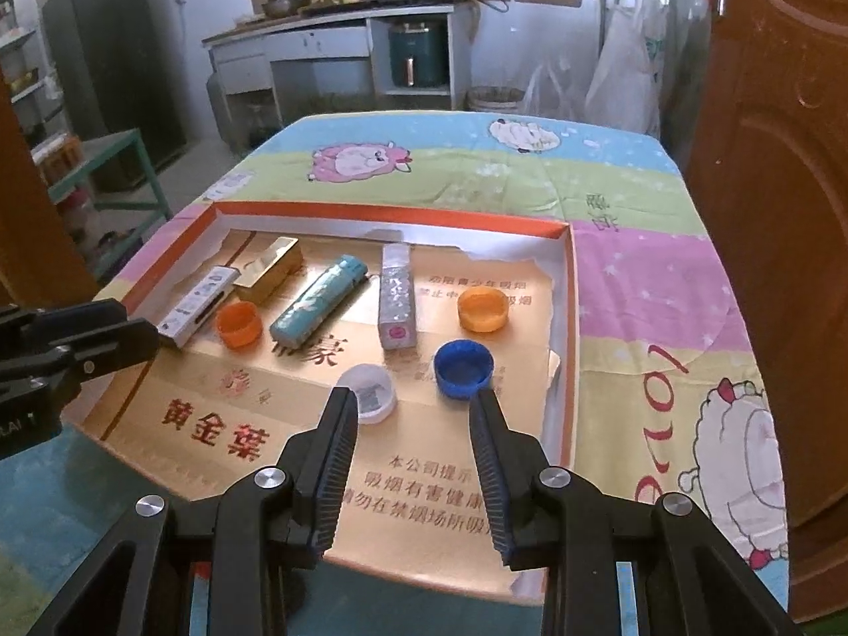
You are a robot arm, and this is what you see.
Looking at the gripper camera image, is the blue cap near 462,364 narrower than 70 mm?
A. Yes B. No
Answer:
A. Yes
Moving the white bottle cap near 370,382 toward the cartoon-print cloth near 673,403: is that a move to the left or to the right in this view?
A. right B. left
Answer:
A. right
To reach the cartoon-print cloth near 673,403, does the blue cap near 462,364 need to go left or right, judging by the image?
A. left B. right
Answer:
B. right
